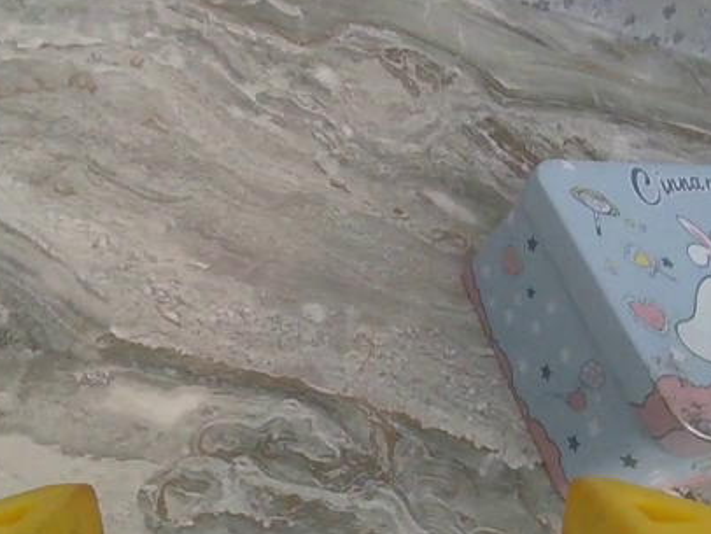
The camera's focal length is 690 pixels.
<question>depth of the tin at x=680, y=314
[centimetres] Write numbers in words.</question>
<answer>twenty-six centimetres</answer>
<question>depth of the spot at x=470, y=431
[centimetres] Write numbers in words.</question>
<answer>twenty-nine centimetres</answer>
<question>depth of the spot at x=147, y=267
[centimetres] Write numbers in words.</question>
<answer>twenty-eight centimetres</answer>
<question>depth of the spot at x=226, y=368
[centimetres] Write numbers in words.</question>
<answer>twenty-seven centimetres</answer>
<question>depth of the spot at x=468, y=512
[centimetres] Write numbers in words.</question>
<answer>twenty-seven centimetres</answer>
<question>depth of the spot at x=172, y=449
[centimetres] Write numbers in words.</question>
<answer>twenty-four centimetres</answer>
